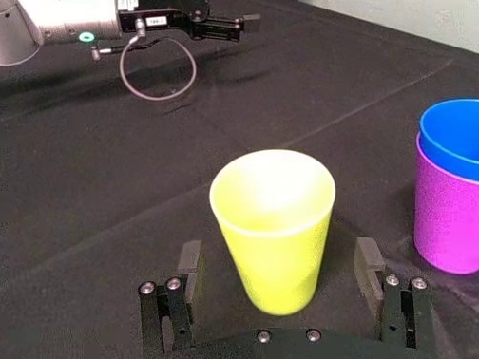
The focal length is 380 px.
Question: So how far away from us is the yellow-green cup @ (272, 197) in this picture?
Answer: Looks like 9 in.

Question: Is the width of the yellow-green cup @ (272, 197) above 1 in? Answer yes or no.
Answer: Yes

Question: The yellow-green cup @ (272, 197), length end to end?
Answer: It's about 3 in long.

